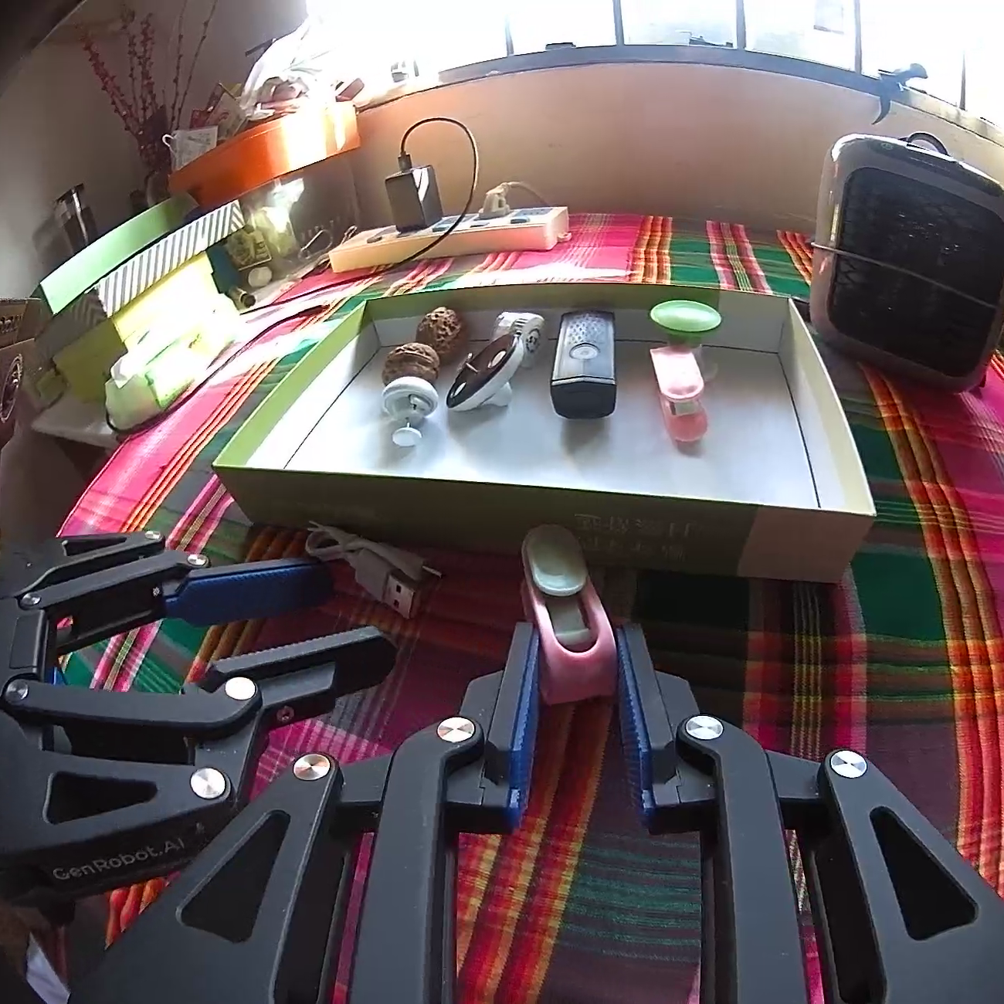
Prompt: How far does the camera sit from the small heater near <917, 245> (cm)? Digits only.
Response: 15.8

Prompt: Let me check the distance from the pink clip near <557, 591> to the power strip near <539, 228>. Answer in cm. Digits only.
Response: 36.1

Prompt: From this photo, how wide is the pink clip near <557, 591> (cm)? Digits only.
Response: 1.8

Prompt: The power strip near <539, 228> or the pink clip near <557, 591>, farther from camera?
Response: power strip

